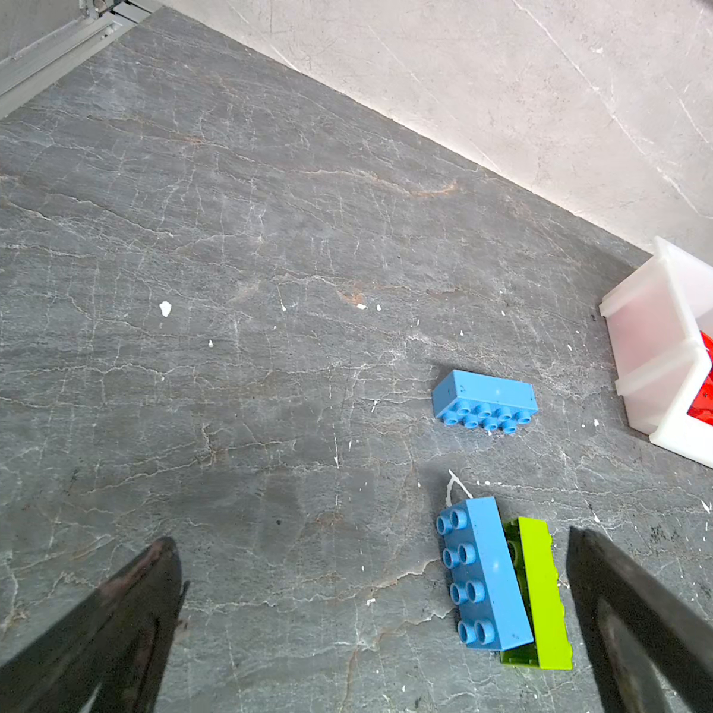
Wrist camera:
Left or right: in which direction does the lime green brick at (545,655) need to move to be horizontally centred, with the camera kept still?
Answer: left
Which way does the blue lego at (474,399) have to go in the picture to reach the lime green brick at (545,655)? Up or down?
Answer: down
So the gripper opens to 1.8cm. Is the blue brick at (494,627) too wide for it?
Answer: Yes
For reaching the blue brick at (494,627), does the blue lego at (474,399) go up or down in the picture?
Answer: down
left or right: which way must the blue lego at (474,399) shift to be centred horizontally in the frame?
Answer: left
